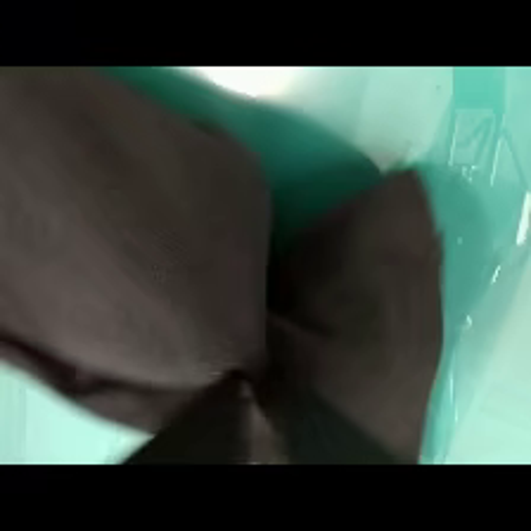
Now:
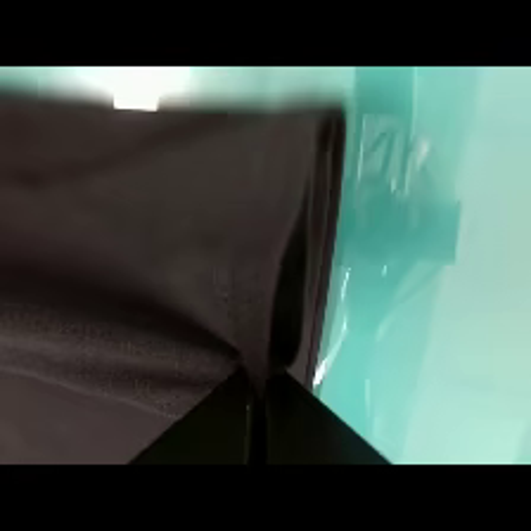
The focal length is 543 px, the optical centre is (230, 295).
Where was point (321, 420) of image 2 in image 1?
on the gripper
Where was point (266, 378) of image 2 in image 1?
on the gripper
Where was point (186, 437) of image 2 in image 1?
on the gripper
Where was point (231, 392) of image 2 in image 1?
on the gripper
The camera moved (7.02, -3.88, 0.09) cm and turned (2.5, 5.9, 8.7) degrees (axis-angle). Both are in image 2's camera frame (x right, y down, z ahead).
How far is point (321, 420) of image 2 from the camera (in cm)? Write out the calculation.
Same point in image 1: it moves with the camera, so can't triangulate
Estimated depth ≈ 12.4 cm
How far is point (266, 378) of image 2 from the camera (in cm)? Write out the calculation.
Same point in image 1: it moves with the camera, so can't triangulate
Estimated depth ≈ 15.3 cm
